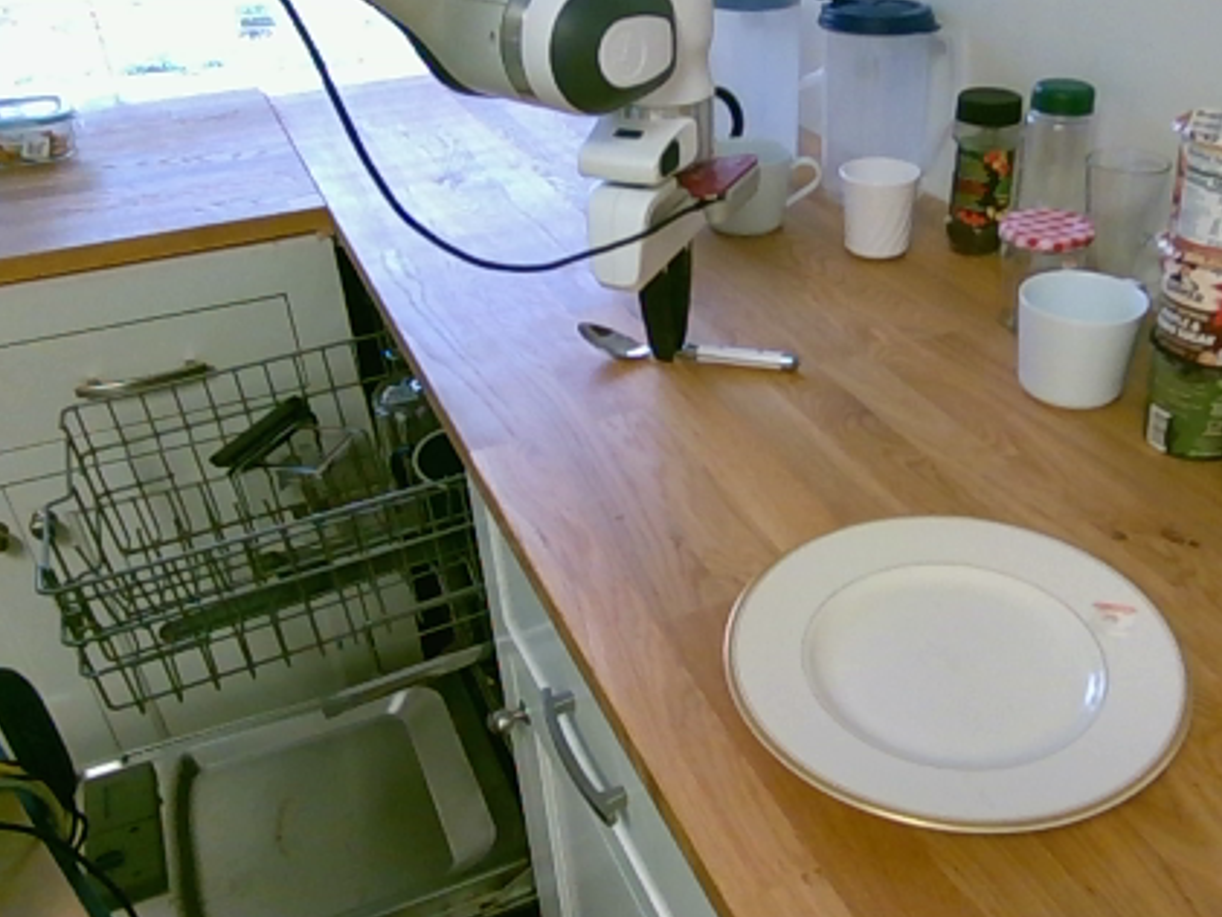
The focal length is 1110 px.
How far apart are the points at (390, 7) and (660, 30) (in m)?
0.177
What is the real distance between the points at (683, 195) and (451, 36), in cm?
21.3
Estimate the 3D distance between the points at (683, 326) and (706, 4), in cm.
27.2
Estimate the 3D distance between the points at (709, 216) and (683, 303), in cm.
7.7
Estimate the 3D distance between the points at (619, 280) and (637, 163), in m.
0.086
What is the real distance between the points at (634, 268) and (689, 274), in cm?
13.1
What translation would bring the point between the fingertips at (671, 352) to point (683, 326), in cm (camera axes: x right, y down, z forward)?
1.0, -2.3, 0.0
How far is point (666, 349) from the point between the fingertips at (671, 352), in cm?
2.8
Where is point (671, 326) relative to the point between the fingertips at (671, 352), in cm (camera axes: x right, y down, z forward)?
0.4, -1.8, -4.0
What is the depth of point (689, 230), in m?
0.914
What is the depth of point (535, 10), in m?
0.721
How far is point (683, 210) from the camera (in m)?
0.895
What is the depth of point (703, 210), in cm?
93.8
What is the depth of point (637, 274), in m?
0.828
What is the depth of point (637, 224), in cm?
81.0
